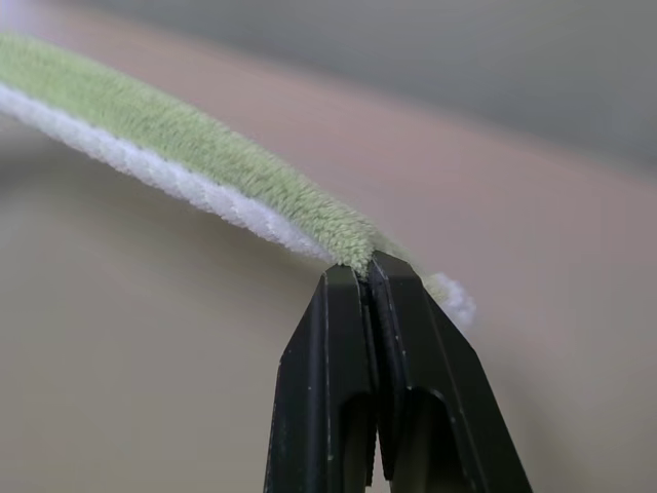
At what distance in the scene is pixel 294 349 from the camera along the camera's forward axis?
68 mm

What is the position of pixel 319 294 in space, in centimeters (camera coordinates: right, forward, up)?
(-0.1, 7.6, -0.9)

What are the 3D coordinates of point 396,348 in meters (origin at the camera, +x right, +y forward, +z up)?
(0.012, 0.064, -0.016)

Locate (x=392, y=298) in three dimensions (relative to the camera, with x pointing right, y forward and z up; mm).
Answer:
(12, 72, -9)

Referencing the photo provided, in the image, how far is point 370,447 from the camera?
0.205 feet

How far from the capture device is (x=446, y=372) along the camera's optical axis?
6.1 cm

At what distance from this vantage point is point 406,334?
0.07 meters

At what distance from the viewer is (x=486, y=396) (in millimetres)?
60

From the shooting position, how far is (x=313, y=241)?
10.0 cm

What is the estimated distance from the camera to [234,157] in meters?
0.11

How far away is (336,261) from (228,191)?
0.04m

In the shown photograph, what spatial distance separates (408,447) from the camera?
6.3cm

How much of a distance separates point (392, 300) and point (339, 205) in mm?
37

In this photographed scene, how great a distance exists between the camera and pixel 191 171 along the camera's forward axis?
0.383 ft
